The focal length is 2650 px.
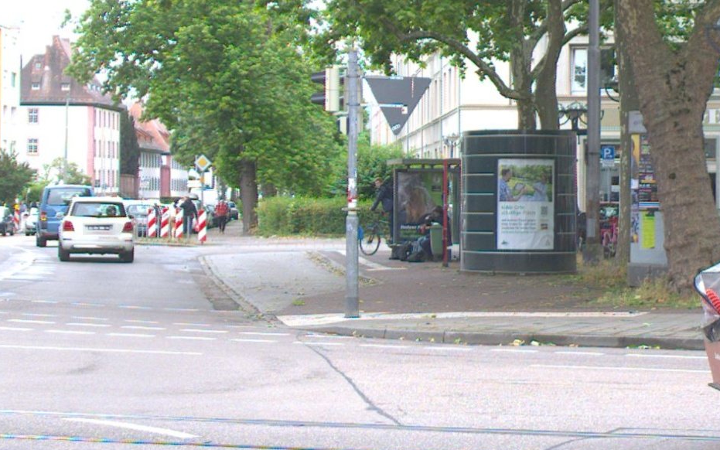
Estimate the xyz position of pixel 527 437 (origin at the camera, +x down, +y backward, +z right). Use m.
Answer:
(1.15, -14.43, 0.91)

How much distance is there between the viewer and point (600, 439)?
1436 cm

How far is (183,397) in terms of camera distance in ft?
56.6

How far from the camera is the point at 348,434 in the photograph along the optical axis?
48.0 ft

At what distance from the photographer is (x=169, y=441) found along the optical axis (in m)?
14.1

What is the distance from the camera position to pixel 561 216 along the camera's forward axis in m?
50.0

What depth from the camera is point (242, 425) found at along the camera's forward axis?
49.5 feet

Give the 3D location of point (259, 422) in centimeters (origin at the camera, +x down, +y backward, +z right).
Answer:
(112, -1520, -58)

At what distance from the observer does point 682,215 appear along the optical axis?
4088cm

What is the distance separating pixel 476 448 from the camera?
14.0 metres

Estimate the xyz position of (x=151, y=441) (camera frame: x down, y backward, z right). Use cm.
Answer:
(114, -1409, -110)

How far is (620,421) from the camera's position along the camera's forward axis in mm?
15731
